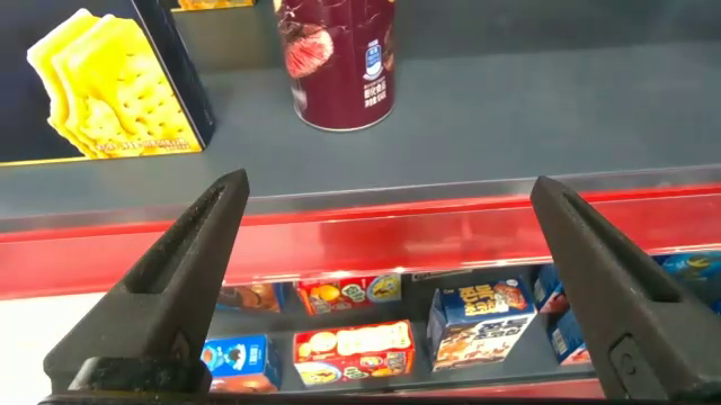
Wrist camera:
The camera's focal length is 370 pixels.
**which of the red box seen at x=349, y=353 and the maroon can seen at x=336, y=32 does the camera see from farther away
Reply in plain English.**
Of the red box seen at x=349, y=353 and the maroon can seen at x=336, y=32, the one sitting further away is the red box.

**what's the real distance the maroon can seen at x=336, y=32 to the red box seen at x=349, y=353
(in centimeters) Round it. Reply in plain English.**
The straight-line distance between the maroon can seen at x=336, y=32 and the red box seen at x=349, y=353 is 38 cm.

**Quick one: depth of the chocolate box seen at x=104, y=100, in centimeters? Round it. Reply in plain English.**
The chocolate box seen at x=104, y=100 has a depth from the camera of 20 cm.

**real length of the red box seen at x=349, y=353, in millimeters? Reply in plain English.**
The actual length of the red box seen at x=349, y=353 is close to 149 mm.

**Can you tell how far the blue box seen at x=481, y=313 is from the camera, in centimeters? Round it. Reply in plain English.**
From the lens, the blue box seen at x=481, y=313 is about 42 cm away.

